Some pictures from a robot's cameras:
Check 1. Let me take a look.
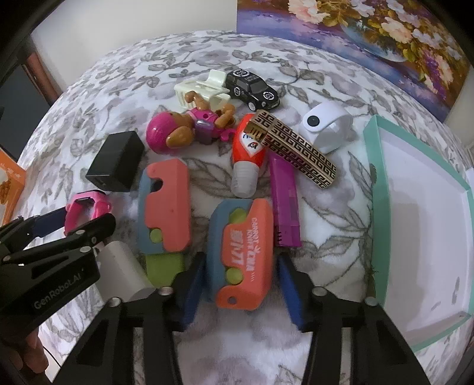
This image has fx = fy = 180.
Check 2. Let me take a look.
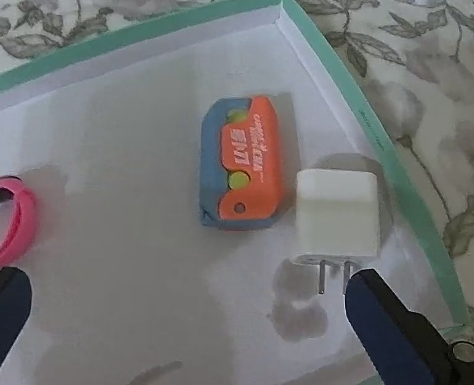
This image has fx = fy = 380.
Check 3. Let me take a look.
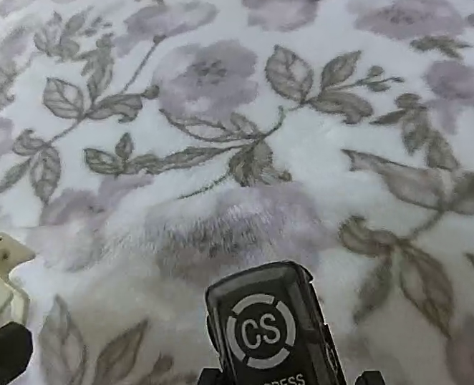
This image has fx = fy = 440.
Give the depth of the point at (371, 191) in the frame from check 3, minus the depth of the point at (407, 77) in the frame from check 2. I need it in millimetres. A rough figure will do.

-47 millimeters.

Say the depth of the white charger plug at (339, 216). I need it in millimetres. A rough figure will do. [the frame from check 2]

173 millimeters.

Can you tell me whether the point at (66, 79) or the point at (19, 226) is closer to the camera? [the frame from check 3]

The point at (19, 226).

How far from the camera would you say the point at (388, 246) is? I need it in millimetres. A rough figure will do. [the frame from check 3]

179 millimeters.

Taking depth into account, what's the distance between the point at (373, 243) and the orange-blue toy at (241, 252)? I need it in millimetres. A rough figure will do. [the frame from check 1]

114 millimeters.

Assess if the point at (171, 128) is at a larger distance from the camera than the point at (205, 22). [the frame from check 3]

No.

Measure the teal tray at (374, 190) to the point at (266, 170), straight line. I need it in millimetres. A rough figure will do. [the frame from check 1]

101 millimeters.

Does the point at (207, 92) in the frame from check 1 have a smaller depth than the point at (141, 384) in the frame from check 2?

Yes.

